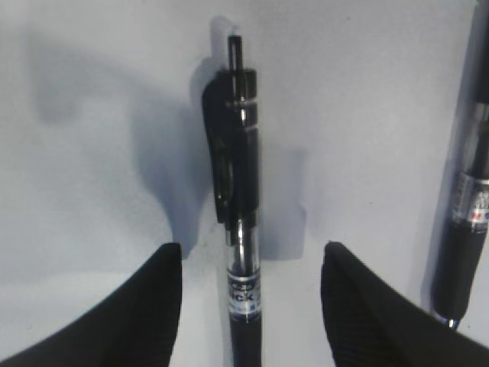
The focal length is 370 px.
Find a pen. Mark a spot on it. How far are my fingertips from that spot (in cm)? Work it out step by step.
Where the fingertips would meet: pixel (251, 269), depth ≈ 12.0 cm
Pen: pixel (228, 97), depth ≈ 10.4 cm
Ahead = object depth − fingertip depth = 10.4 − 12.0 = -1.6 cm
Right of the fingertips ≈ -0.7 cm
Down from the fingertips ≈ -5.2 cm
Distance = √(ahead² + right² + down²) = √((-1.6)² + (-0.7)² + (-5.2)²) = 5.5 cm
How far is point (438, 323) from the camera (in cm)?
7.6
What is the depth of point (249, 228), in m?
0.12
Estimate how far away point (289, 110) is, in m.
0.12
